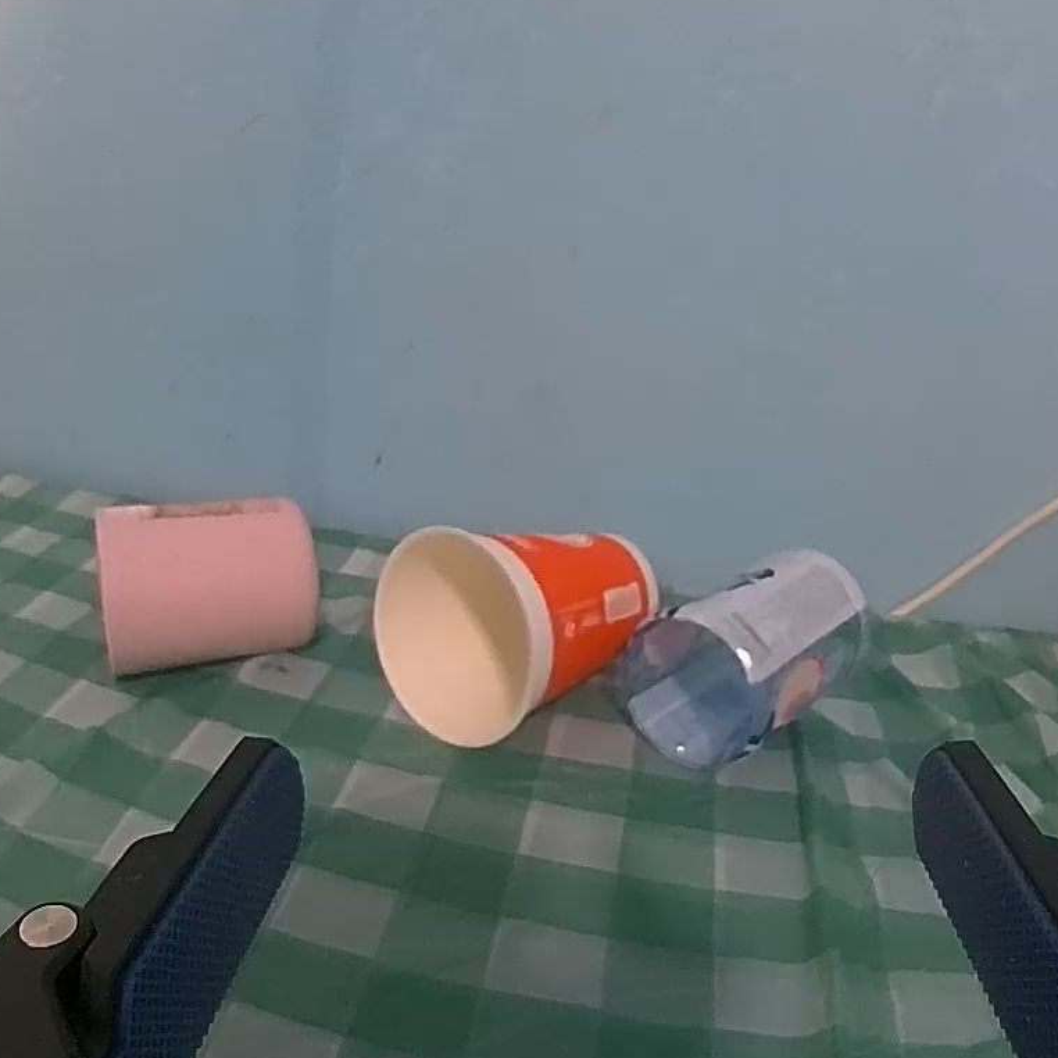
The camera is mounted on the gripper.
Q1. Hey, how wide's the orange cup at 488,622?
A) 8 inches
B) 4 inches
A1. B)

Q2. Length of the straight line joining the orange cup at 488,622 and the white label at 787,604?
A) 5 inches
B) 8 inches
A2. A)

